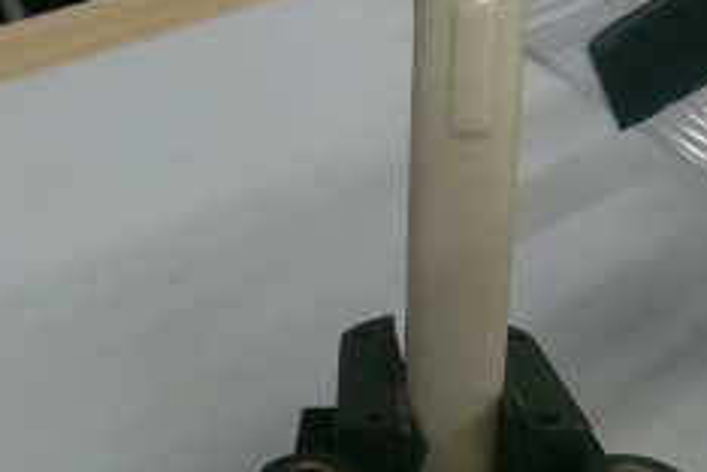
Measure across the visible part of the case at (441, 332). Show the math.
True size ≈ 1.3 cm
Edge pixels: (404, 331), (507, 334)
Size in the image = sqrt((507 - 404)^2 + (334 - 331)^2) = 103 px
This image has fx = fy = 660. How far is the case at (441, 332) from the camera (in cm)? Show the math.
Depth = focal length * true size / size in the image = 660 * 1.3 / 103 = 8.3 cm
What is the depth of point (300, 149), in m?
0.29
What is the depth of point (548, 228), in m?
0.27
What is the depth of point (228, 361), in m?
0.23
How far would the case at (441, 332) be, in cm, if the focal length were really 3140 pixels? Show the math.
Depth = focal length * true size / size in the image = 3140 * 1.3 / 103 = 39.6 cm
